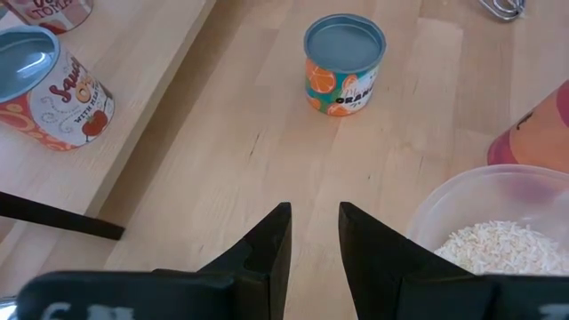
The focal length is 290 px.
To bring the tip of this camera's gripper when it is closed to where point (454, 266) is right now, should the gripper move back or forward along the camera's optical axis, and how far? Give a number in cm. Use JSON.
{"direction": "back", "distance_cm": 4.7}

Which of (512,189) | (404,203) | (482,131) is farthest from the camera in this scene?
(482,131)

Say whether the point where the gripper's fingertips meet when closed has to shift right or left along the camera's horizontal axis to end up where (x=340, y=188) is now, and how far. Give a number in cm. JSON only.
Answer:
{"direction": "right", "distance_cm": 3.3}

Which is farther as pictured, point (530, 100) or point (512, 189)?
point (530, 100)

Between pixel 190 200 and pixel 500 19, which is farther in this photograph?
pixel 500 19

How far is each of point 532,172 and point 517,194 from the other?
1.8cm

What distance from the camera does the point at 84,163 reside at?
0.206 m

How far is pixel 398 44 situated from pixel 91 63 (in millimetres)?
293

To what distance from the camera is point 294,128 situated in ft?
0.858

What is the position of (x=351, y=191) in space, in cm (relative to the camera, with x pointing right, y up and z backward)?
(5.2, -2.3, -23.4)

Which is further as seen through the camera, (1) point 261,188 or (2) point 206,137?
(2) point 206,137

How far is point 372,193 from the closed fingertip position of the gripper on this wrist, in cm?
13.6

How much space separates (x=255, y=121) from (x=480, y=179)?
0.182 m

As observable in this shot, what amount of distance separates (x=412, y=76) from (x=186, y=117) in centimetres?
22.1

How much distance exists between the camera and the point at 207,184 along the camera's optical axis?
0.243 metres

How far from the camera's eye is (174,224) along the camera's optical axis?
0.752ft

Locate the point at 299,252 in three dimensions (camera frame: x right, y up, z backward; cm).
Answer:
(0.9, -6.7, -21.5)

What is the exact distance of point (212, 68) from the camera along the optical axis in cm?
29.6

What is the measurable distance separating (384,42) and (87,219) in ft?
0.829

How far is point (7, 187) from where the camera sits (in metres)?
0.200

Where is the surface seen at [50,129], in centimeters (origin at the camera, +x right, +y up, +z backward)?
(-15.8, 2.2, -19.0)

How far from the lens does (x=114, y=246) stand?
0.735ft

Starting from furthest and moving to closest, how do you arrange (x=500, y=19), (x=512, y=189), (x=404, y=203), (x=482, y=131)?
(x=500, y=19) > (x=482, y=131) > (x=404, y=203) > (x=512, y=189)

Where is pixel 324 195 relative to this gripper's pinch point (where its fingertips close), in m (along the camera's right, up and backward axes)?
(0.020, -0.007, -0.124)

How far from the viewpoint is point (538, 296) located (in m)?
0.035

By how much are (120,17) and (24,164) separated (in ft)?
0.513

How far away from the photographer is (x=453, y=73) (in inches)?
10.93
